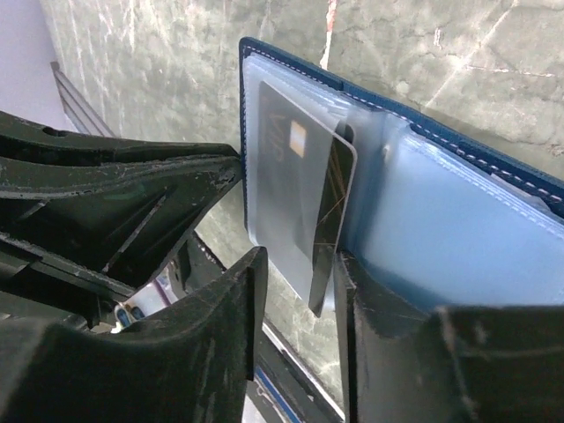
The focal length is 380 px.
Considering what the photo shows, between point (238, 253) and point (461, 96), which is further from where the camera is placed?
point (238, 253)

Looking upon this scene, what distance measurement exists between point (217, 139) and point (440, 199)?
0.490ft

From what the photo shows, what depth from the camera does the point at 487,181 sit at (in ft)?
0.281

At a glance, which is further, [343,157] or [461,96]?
[343,157]

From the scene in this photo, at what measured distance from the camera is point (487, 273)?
9.2cm

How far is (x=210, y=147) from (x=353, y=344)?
5.29 inches

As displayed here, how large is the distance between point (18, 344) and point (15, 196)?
0.124 meters

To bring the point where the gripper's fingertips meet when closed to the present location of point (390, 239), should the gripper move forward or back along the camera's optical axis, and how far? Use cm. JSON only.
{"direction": "back", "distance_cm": 3.1}

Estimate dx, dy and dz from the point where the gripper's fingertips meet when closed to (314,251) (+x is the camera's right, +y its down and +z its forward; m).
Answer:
(0.005, -0.002, 0.001)

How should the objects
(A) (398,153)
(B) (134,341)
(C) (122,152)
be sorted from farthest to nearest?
(C) (122,152) → (A) (398,153) → (B) (134,341)

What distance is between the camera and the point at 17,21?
50.4cm

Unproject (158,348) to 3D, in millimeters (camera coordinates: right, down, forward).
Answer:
(-16, 17, 50)

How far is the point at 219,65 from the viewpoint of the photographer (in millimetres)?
189

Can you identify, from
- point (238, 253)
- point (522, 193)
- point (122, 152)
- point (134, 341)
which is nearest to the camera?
point (134, 341)

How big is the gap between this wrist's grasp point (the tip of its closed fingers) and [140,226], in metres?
0.078

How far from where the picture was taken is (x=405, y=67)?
0.105 m

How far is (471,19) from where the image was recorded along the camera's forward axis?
86mm

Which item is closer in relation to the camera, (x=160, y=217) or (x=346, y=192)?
(x=346, y=192)

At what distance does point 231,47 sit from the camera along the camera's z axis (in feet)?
0.576

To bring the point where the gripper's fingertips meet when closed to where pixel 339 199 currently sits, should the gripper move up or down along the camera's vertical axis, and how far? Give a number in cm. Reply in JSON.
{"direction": "up", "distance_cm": 2.2}

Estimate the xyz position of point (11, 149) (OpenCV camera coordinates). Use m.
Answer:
(-0.106, -0.024, 0.159)

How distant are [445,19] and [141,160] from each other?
0.138 meters

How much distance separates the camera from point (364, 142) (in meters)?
0.111

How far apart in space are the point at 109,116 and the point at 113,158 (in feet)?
0.850

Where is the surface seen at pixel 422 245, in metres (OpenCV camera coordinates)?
(0.041, 0.010, 0.108)

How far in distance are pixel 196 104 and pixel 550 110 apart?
0.612 ft

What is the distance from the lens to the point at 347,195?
0.122 meters
